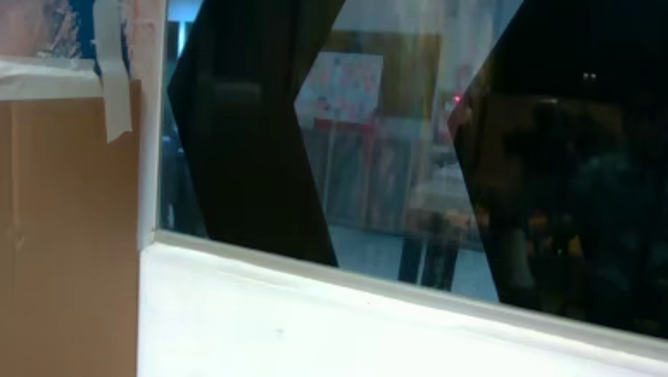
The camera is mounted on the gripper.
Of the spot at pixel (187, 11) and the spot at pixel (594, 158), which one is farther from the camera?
spot at pixel (187, 11)
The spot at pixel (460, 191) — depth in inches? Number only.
27.8
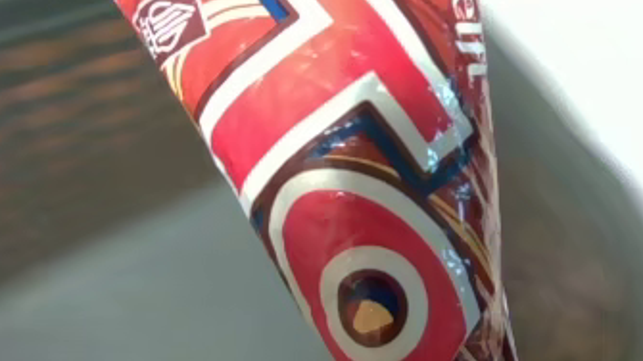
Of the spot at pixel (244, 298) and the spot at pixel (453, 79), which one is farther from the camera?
spot at pixel (244, 298)
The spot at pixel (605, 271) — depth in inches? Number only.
11.6
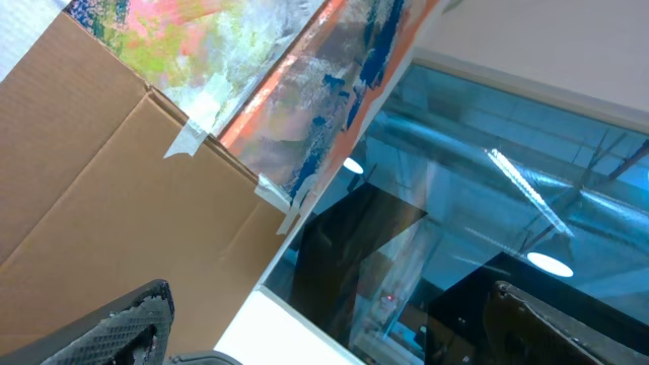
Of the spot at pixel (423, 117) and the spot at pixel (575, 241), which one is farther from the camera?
spot at pixel (423, 117)
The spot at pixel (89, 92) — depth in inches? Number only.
15.4
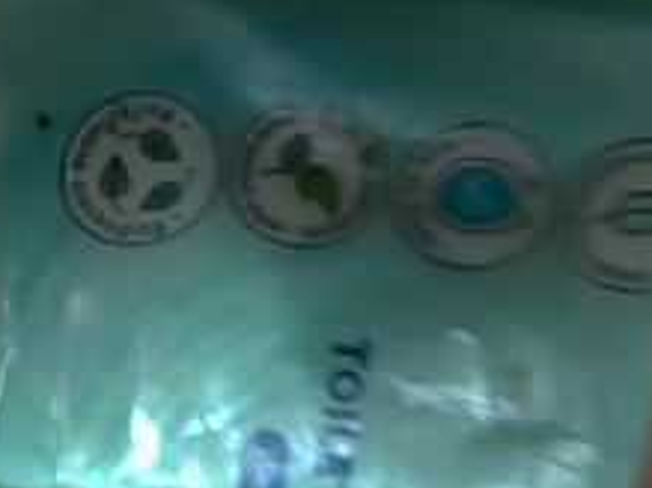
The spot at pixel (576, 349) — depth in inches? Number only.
3.7
